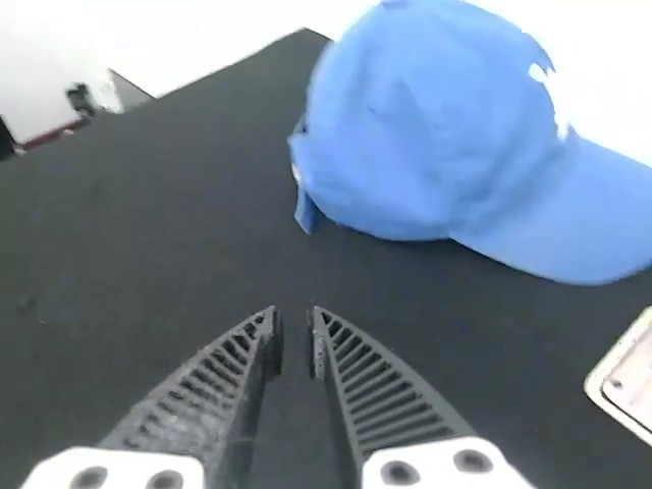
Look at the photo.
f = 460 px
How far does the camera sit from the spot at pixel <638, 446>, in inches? Close to 8.0 in.
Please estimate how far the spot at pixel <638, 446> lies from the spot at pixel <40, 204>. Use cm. Around 39.7 cm.
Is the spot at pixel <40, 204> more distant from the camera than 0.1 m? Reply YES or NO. YES
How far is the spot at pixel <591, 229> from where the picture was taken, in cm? I'd say 26.9 cm.
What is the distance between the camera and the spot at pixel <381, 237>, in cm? The camera is 28.9 cm from the spot at pixel <381, 237>.
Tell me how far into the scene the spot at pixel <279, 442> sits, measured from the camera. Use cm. Around 22.1 cm.
